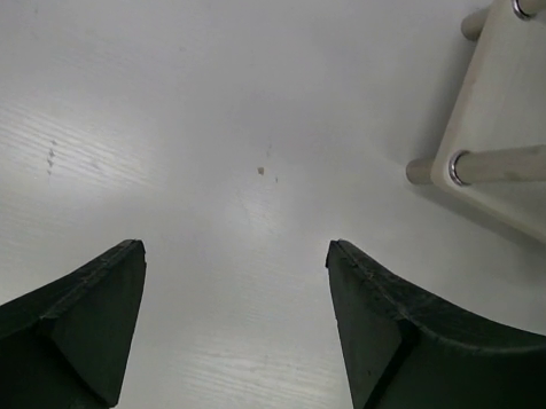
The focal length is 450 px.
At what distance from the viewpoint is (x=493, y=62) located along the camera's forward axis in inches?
15.14

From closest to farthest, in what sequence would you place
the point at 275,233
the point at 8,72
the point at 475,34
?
the point at 8,72 < the point at 275,233 < the point at 475,34

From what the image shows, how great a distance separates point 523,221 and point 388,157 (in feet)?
0.422

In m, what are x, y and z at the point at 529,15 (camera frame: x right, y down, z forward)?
(0.223, -0.165, 0.395)

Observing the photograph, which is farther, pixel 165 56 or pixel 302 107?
pixel 302 107

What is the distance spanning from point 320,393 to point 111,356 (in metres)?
0.336

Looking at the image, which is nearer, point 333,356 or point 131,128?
point 131,128

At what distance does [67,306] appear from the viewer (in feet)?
0.289

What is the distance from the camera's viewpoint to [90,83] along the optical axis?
1.119ft

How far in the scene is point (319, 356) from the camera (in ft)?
1.343

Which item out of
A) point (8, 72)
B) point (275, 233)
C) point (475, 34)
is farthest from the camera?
point (475, 34)

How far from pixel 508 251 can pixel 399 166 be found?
158mm

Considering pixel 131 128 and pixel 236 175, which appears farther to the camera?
pixel 236 175

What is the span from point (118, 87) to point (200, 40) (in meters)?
0.078

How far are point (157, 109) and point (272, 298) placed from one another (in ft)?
0.615

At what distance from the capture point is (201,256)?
0.373 metres

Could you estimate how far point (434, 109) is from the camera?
443 mm

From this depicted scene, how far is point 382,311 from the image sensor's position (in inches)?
3.51

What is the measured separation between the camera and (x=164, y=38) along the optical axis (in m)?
0.359

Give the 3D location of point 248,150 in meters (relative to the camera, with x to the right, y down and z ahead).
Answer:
(-0.021, -0.046, 0.384)

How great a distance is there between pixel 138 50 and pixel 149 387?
0.895 feet

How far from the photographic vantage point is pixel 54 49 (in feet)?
1.090

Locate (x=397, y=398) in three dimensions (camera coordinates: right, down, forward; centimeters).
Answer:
(2.2, 3.5, 8.2)
